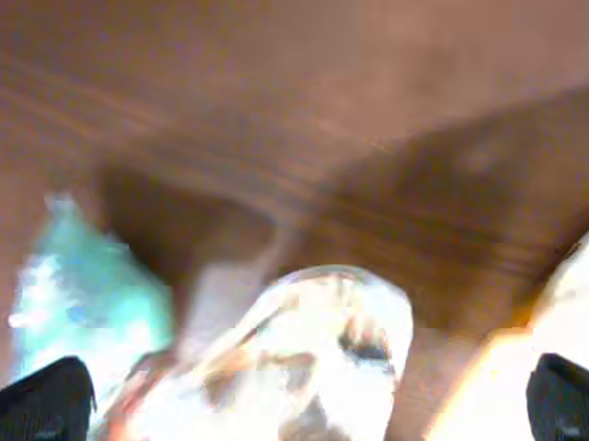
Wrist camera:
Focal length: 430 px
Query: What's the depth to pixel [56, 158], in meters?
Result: Roughly 0.214 m.
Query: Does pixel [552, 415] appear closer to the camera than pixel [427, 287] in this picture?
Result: yes
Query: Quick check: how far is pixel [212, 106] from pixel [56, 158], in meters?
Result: I get 0.084 m.
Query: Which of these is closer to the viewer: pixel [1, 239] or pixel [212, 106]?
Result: Pixel [212, 106] sits closer.
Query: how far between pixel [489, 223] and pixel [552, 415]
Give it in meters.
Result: Just about 0.099 m.
